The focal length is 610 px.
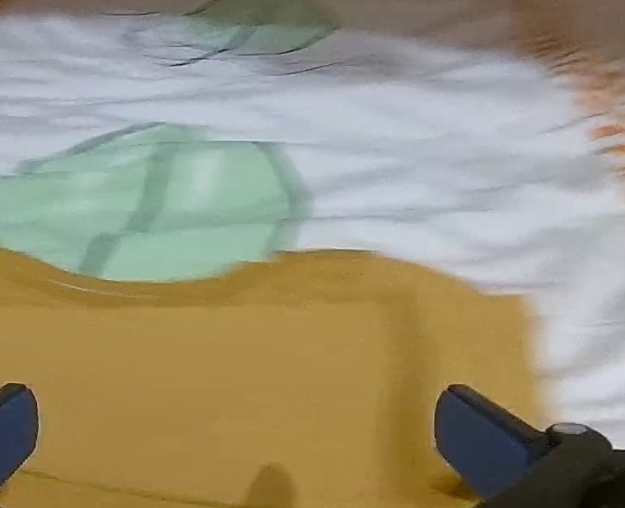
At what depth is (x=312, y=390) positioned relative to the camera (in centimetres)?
24.5

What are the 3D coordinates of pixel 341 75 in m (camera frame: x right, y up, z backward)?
(0.030, 0.172, -0.579)

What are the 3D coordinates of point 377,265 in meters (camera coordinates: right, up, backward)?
(0.034, -0.006, -0.317)

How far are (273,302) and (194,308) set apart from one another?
0.038m

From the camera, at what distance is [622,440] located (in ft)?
0.778

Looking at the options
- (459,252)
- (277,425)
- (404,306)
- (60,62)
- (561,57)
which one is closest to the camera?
(277,425)

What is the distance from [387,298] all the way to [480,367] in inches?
2.35

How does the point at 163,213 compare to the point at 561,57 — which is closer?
the point at 163,213

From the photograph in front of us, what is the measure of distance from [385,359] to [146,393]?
102 millimetres

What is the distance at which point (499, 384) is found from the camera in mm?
249

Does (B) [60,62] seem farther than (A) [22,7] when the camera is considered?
No

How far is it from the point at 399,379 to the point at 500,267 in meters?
0.118

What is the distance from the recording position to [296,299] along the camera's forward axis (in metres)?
0.295

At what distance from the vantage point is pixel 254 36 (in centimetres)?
69.0

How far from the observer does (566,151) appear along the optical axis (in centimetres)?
49.3

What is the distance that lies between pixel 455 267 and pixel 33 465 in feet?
0.766

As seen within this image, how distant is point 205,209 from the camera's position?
372mm

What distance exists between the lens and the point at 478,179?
0.422 meters

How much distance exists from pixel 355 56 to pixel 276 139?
25.1 centimetres

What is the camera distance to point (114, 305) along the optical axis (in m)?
0.292

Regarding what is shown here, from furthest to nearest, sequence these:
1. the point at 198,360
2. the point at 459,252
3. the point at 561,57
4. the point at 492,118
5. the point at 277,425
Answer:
the point at 561,57 → the point at 492,118 → the point at 459,252 → the point at 198,360 → the point at 277,425

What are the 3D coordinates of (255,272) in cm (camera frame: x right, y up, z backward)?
(-2.9, -1.0, -31.4)
